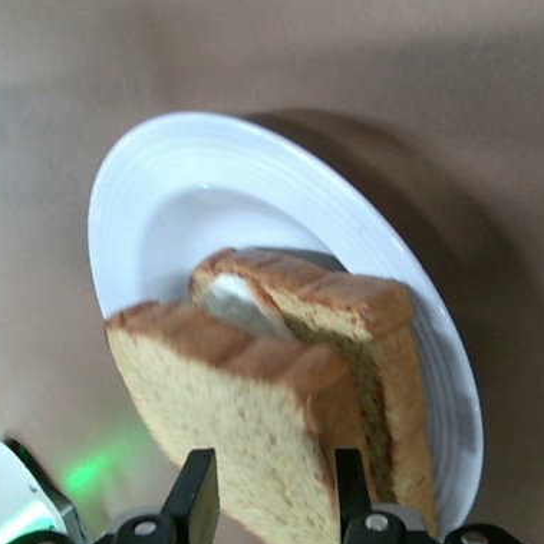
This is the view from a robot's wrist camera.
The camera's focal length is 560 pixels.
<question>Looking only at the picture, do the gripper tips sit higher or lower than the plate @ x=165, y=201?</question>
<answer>Lower</answer>
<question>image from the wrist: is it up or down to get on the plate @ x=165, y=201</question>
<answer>Up</answer>
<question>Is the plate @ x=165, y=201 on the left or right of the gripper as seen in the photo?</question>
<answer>Left</answer>
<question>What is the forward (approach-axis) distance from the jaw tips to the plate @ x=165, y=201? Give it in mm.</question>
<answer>87 millimeters</answer>
